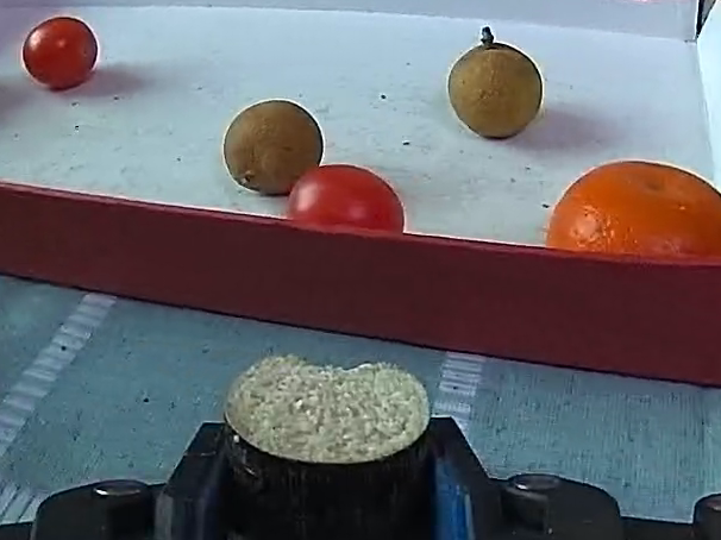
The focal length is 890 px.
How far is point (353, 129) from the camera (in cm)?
27.5
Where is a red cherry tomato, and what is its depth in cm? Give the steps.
Pixel: (332, 195)
Edge pixels: (291, 192), (400, 201)
Span in pixels = sqrt((400 - 291)^2 + (201 - 192)^2) = 109 px
Actual span ≈ 2.6 cm
Distance = focal length * actual span / span in pixels = 890 * 2.6 / 109 = 21.2 cm
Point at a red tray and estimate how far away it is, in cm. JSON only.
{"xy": [206, 23], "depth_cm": 35.1}
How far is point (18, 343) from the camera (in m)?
0.20
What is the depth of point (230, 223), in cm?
19.0
